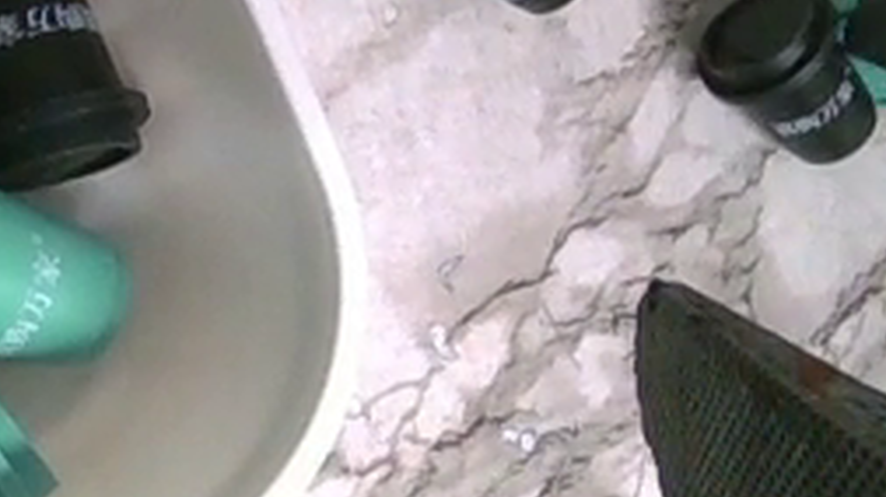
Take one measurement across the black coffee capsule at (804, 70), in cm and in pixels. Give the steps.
True span ≈ 2.8 cm
Opposite edges: (738, 104), (844, 51)
Span in the image = sqrt((844 - 738)^2 + (104 - 51)^2) = 119 px
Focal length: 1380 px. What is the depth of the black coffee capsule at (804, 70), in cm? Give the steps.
Depth = focal length * true span / span in the image = 1380 * 2.8 / 119 = 32.5 cm
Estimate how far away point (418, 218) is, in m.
0.312
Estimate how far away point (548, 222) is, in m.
0.329
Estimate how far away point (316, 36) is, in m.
0.307
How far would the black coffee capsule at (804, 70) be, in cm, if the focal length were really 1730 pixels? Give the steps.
Depth = focal length * true span / span in the image = 1730 * 2.8 / 119 = 40.7 cm
